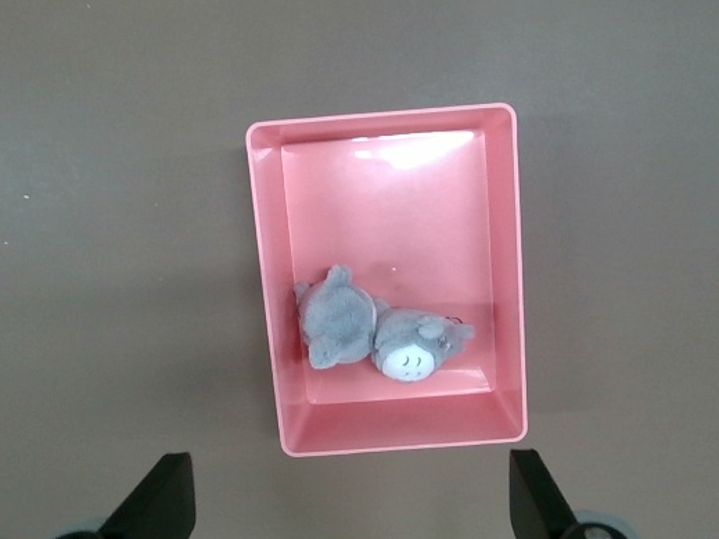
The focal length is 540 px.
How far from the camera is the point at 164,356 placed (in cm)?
62.4

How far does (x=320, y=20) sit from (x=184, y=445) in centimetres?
50.1

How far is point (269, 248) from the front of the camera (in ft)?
1.718

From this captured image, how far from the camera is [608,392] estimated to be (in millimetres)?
600

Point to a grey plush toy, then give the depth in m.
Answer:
(380, 333), 0.550 m

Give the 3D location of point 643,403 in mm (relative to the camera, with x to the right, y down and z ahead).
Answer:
(328, 155, 600)

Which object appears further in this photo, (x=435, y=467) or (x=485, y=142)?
(x=435, y=467)

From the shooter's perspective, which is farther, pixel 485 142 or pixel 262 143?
pixel 485 142

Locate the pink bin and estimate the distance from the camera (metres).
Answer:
(506, 263), 0.532 metres

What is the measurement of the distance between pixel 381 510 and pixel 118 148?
1.673ft

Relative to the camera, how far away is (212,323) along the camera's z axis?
61.4cm

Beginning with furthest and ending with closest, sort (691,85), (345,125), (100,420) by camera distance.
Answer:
(100,420), (691,85), (345,125)

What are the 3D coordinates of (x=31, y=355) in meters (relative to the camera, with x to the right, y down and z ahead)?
(-0.378, 0.099, 0.634)

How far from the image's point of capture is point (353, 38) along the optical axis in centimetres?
55.2

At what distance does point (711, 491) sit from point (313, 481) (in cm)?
47.3

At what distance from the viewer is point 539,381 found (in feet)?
1.978

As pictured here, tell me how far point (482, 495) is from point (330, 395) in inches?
8.60

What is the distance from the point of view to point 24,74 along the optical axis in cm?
57.9

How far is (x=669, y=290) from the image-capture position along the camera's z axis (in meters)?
0.576
